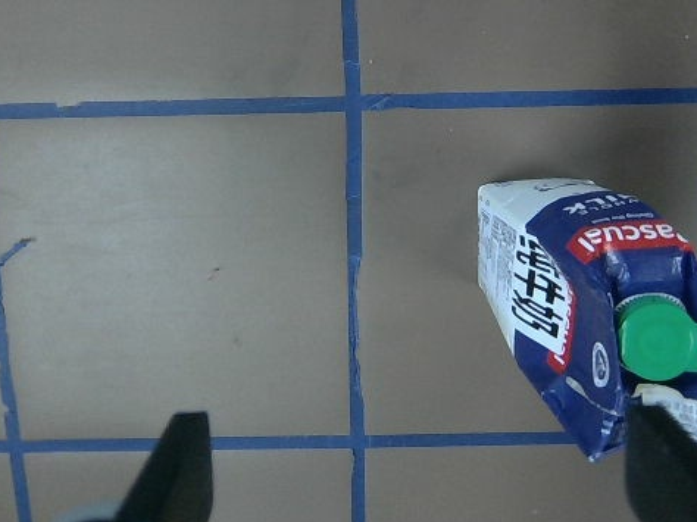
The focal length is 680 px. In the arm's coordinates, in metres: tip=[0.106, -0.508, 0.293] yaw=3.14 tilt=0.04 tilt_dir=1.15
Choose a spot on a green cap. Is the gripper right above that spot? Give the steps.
Green cap: pixel (662, 341)
Where the gripper would land: (390, 206)
Error right in the image ≈ 0.101 m
Error up in the image ≈ -0.022 m
Image right, in the arm's axes = (cos(yaw), sin(yaw)) = (cos(3.14), sin(3.14)) = (-1.000, 0.002)
Image up, in the arm's axes = (-sin(yaw), cos(yaw)) = (-0.002, -1.000)
Move = error right × image right + error up × image up = 0.101 × (-1.000, 0.002) + (-0.022) × (-0.002, -1.000) = (-0.101, 0.022) m
Goal = tip + move = (0.106, -0.508) + (-0.101, 0.022) = (0.005, -0.486) m
Length of the move = √((-0.101)² + 0.022²) = 0.103 m
Lined up (within 0.02 m)? 0.103 ≥ 0.02, so no
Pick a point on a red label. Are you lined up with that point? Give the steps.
Red label: pixel (625, 238)
Where the gripper would land: (390, 206)
Error right in the image ≈ 0.095 m
Error up in the image ≈ 0.014 m (as if seen from straight overhead; perspective puts the point's pixel below the landing spot)
Image right, in the arm's axes = (cos(yaw), sin(yaw)) = (cos(3.14), sin(3.14)) = (-1.000, 0.002)
Image up, in the arm's axes = (-sin(yaw), cos(yaw)) = (-0.002, -1.000)
Move = error right × image right + error up × image up = 0.095 × (-1.000, 0.002) + 0.014 × (-0.002, -1.000) = (-0.095, -0.014) m
Goal = tip + move = (0.106, -0.508) + (-0.095, -0.014) = (0.011, -0.522) m
Length of the move = √((-0.095)² + (-0.014)²) = 0.096 m
Lined up (within 0.02 m)? 0.096 ≥ 0.02, so no
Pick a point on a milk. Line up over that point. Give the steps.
Milk: pixel (588, 300)
Where the gripper would land: (390, 206)
Error right in the image ≈ 0.078 m
Error up in the image ≈ -0.011 m
Image right, in the arm's axes = (cos(yaw), sin(yaw)) = (cos(3.14), sin(3.14)) = (-1.000, 0.002)
Image up, in the arm's axes = (-sin(yaw), cos(yaw)) = (-0.002, -1.000)
Move = error right × image right + error up × image up = 0.078 × (-1.000, 0.002) + (-0.011) × (-0.002, -1.000) = (-0.078, 0.011) m
Goal = tip + move = (0.106, -0.508) + (-0.078, 0.011) = (0.028, -0.497) m
Length of the move = √((-0.078)² + 0.011²) = 0.079 m
Lined up already (within 0.02 m)? 0.079 ≥ 0.02, so no
